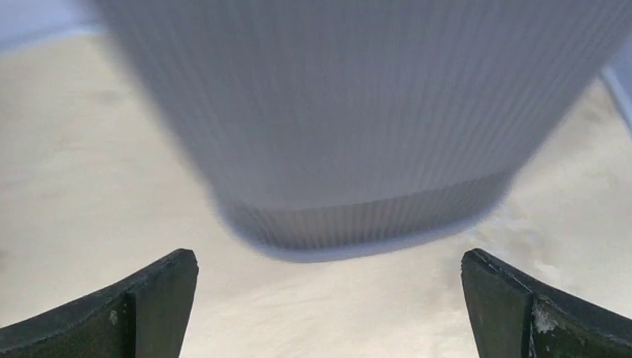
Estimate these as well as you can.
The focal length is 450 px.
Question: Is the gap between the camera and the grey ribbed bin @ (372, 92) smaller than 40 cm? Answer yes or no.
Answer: Yes

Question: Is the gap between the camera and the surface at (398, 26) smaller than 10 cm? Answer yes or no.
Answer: No

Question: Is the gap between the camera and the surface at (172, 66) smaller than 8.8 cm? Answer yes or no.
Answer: No

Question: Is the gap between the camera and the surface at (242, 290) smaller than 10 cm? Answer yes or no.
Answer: No

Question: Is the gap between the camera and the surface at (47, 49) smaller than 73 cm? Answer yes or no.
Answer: Yes

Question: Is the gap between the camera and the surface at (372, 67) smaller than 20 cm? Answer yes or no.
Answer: Yes

